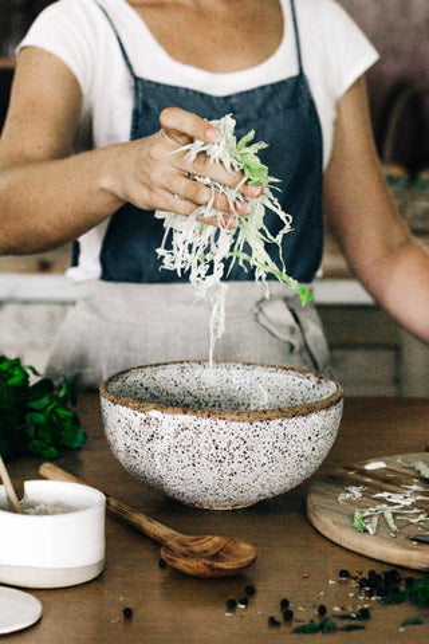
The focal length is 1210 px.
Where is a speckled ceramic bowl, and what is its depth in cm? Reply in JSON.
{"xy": [221, 428], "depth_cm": 124.2}
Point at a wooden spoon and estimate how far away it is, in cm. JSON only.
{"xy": [173, 541], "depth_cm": 122.7}
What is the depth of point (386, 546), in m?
1.241
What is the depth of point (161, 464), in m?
1.275
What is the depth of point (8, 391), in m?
1.505
